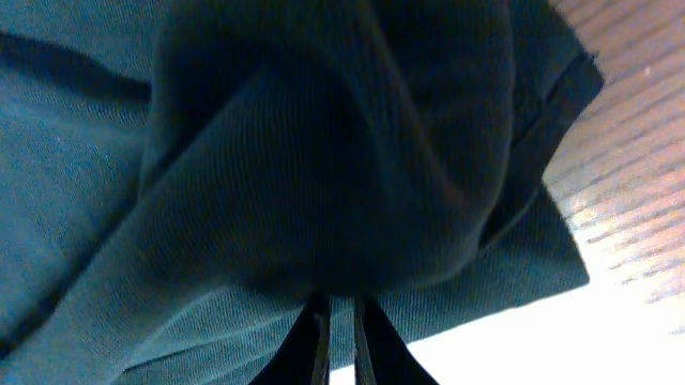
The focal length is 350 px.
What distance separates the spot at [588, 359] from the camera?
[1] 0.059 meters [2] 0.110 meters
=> 2
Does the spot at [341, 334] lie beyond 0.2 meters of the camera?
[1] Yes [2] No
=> 2
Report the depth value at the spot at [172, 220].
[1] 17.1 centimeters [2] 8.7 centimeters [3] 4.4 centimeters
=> 2
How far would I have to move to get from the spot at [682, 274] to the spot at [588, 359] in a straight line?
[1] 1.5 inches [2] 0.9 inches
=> 1
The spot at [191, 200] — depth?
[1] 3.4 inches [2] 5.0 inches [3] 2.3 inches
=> 1
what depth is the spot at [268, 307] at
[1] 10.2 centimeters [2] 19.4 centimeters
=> 1
